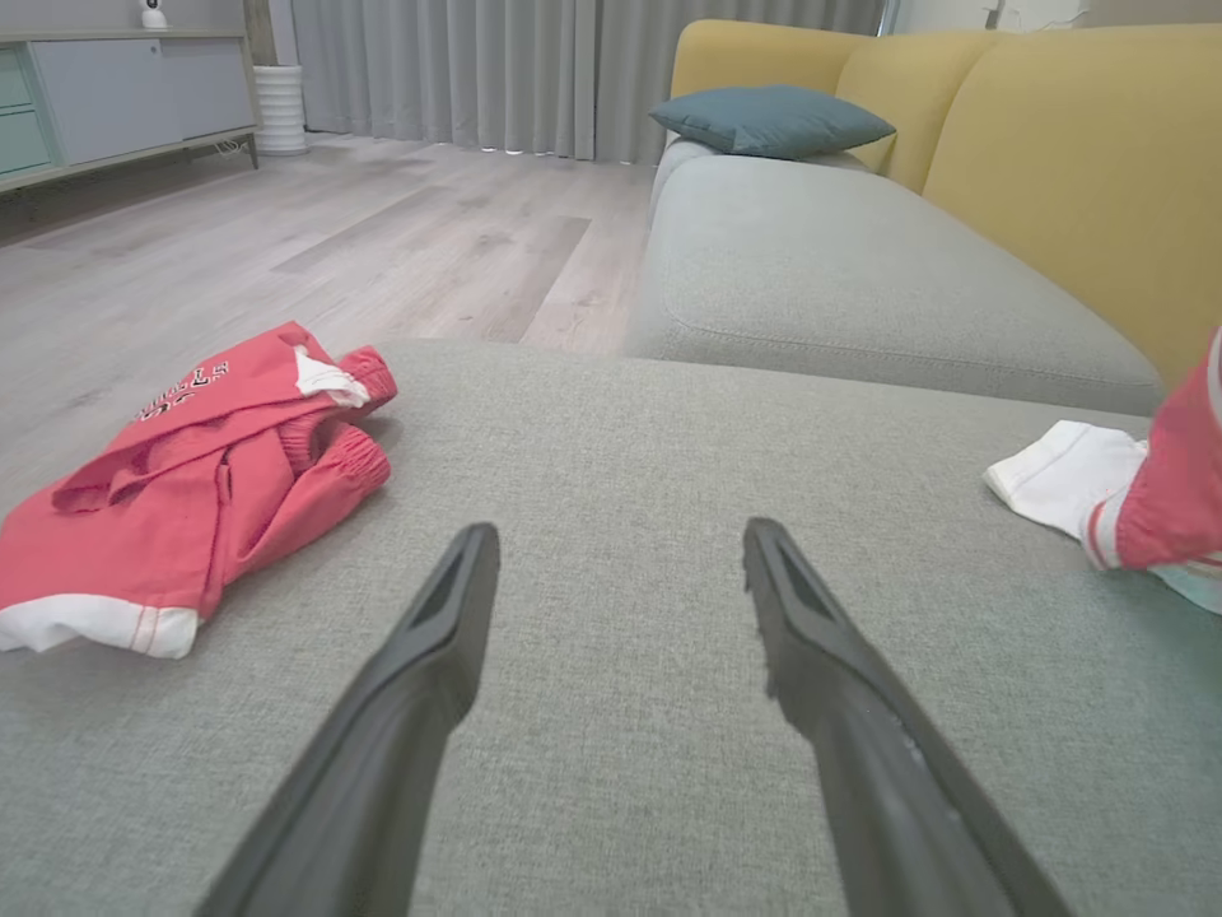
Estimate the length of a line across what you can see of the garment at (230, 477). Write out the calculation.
True size ~ 19.7 cm
Opposite edges: (15, 647), (381, 360)
Apparent size = sqrt((381 - 15)**2 + (647 - 360)**2) = 465 px
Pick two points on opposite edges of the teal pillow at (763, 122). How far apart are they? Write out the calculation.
True size ~ 59.8 cm
Opposite edges: (660, 122), (887, 122)
Apparent size = 887 - 660 = 227 px
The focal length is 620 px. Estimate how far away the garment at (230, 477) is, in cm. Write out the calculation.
Depth = focal length * true size / apparent size = 620 * 19.7 / 465 = 26.3 cm
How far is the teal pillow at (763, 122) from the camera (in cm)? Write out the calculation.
Depth = focal length * true size / apparent size = 620 * 59.8 / 227 = 163.3 cm
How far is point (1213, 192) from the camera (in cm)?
64.2
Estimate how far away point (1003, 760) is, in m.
0.20
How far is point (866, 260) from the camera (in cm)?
73.1
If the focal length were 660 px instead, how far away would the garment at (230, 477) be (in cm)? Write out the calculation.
Depth = focal length * true size / apparent size = 660 * 19.7 / 465 = 28.0 cm
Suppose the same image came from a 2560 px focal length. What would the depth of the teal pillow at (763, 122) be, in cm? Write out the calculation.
Depth = focal length * true size / apparent size = 2560 * 59.8 / 227 = 674.4 cm
